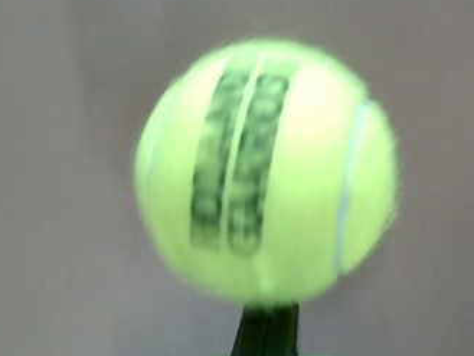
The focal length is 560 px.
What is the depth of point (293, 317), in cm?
15.0
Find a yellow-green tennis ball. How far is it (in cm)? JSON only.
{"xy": [268, 178], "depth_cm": 12.3}
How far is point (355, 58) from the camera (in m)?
0.18
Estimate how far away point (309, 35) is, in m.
0.18
